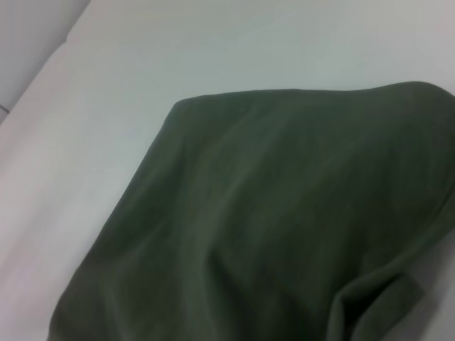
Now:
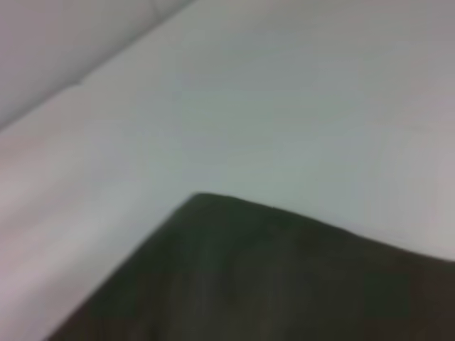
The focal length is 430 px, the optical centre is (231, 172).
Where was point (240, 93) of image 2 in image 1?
out of view
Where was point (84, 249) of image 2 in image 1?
[101, 177]
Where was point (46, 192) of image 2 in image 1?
[60, 143]
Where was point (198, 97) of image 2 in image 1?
[166, 16]
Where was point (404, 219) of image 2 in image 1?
[350, 66]
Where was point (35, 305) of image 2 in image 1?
[75, 229]
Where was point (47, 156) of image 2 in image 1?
[53, 114]
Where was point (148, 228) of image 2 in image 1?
[146, 145]
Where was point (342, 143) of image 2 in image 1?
[294, 15]
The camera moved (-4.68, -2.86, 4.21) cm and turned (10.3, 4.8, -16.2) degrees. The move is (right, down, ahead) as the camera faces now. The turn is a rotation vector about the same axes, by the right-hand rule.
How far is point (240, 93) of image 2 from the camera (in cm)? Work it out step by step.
Match in image 1: out of view, so can't triangulate
Depth: about 53.7 cm
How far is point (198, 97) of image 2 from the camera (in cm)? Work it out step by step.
Match in image 1: (166, 16)
Lens distortion: small
Without the rotation = (166, 16) rotated by (-10.3, -4.8, 16.2) degrees = (167, 81)
Disparity in x = 167 - 198 = -31 px
Pixels from centre = 167 - 231 = -64 px
Depth = (focal length * move right - pixels from centre * move ahead) / disparity = (430 * (-4.68) - (-64) * 4.21) / (-31) = (-2012.4 - (-269.44)) / (-31) = -1742.96 / (-31) = 56.2 cm
